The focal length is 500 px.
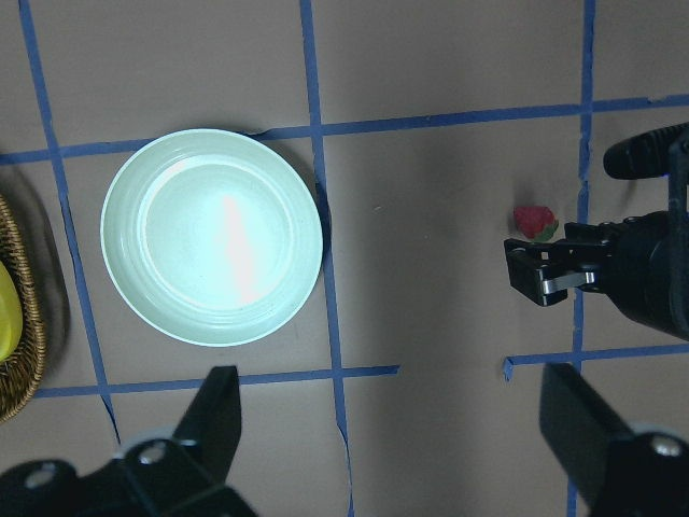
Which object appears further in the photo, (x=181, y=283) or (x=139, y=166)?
(x=181, y=283)

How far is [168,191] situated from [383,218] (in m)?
0.198

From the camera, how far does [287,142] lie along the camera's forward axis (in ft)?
1.488

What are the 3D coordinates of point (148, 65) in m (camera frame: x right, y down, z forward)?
(-0.180, -0.168, 0.439)

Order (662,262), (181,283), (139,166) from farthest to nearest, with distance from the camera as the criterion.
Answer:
(181,283) → (139,166) → (662,262)

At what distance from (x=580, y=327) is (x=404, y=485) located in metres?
0.246

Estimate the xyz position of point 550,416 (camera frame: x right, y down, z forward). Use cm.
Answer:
(5.4, 4.4, 13.8)

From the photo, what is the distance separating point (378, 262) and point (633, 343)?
10.46 inches

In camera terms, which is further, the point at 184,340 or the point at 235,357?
the point at 235,357

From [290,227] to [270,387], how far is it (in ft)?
0.551

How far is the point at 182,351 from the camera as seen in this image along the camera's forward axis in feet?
1.645

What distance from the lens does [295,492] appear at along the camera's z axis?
0.539 m

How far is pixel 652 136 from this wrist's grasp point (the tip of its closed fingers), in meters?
0.221

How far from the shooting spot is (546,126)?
0.449 meters

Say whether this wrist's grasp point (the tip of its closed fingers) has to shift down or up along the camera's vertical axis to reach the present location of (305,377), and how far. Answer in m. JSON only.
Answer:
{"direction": "down", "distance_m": 0.083}

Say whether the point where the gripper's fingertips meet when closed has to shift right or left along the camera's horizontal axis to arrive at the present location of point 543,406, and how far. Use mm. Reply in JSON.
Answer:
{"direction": "right", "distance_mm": 43}

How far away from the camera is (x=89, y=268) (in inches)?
18.98

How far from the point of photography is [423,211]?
1.532ft

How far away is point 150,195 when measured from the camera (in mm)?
456

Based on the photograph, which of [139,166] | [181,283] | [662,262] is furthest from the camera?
[181,283]

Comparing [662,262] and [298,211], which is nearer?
[662,262]

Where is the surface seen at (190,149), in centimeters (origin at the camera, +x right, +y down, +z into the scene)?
(-14.4, -9.4, 44.2)

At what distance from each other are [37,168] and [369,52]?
321 mm

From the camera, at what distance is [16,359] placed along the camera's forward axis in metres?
0.486

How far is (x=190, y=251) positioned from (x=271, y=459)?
0.236m

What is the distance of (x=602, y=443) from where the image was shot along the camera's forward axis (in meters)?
0.109

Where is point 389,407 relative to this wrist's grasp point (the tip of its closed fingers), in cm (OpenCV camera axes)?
(2.5, 11.6, 35.4)
